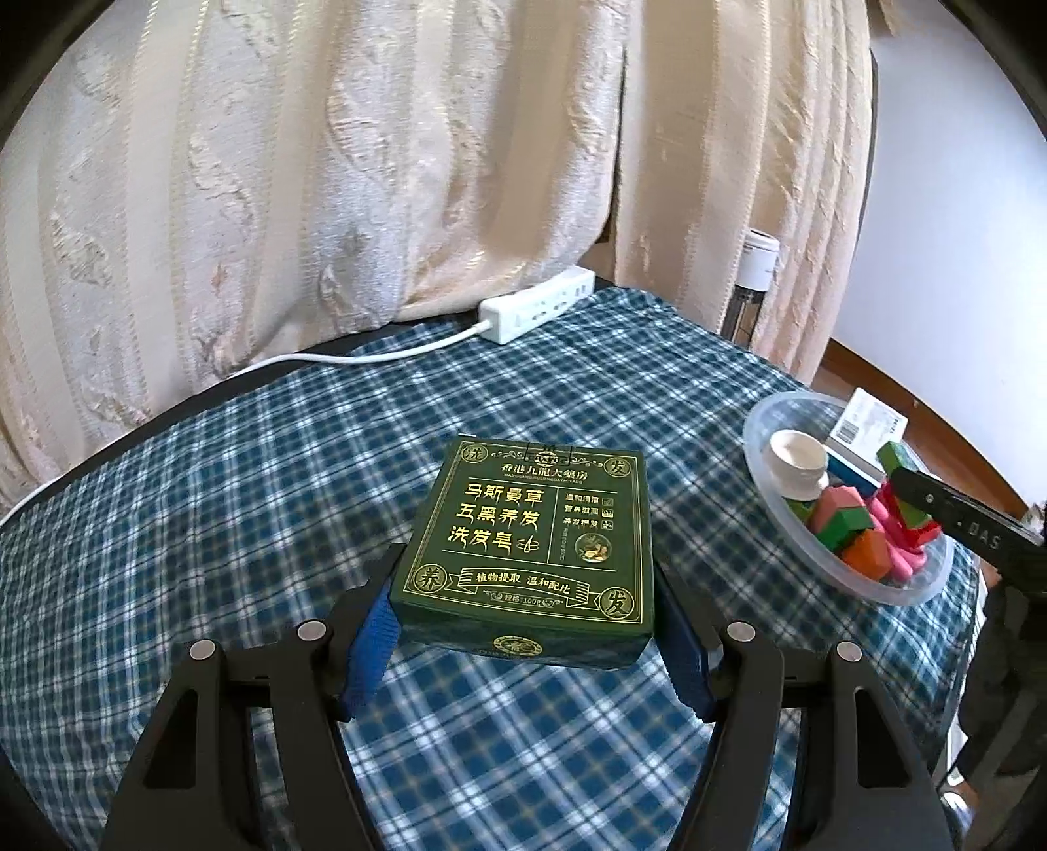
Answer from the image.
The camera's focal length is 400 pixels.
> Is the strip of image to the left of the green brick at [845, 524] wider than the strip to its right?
yes
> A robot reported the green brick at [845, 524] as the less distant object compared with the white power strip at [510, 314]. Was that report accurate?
yes
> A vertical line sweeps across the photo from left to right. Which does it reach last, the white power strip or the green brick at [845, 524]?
the green brick
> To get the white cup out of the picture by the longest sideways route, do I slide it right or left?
left
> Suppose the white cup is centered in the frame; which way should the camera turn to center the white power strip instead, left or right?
left
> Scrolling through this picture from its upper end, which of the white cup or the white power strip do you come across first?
the white power strip
